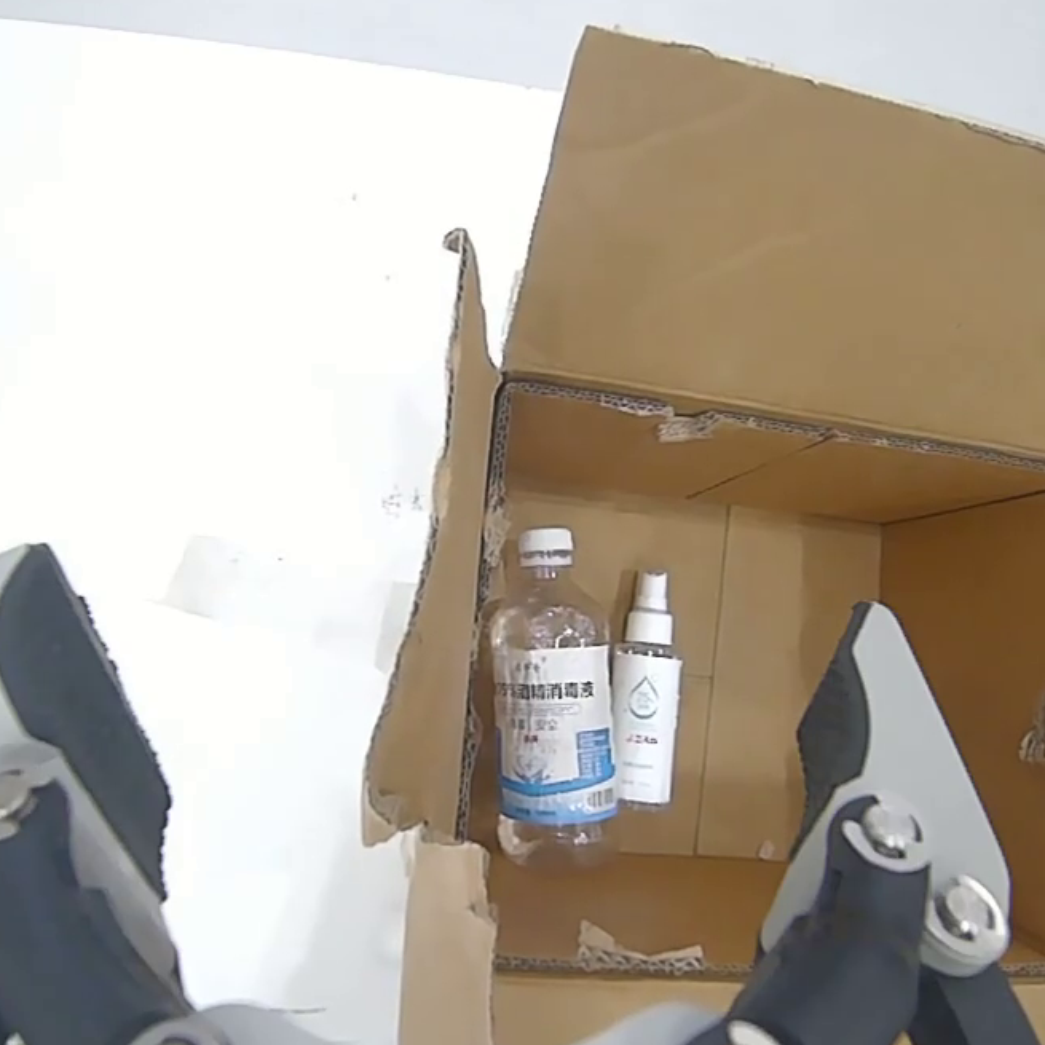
I'd like to know the width of the bottle near (x=549, y=637).

5.9 cm.

Planning a pinch grasp on the printed label near (x=557, y=772): how wide is it?

5.7 cm.

Please, the length of the bottle near (x=549, y=637)?

17.5 cm.

Tell me how long the printed label near (x=557, y=772) is, end to end.

9.0 cm.

In terms of distance to the camera, which is greater: the box near (x=819, y=351) or the printed label near (x=557, y=772)?

The printed label.

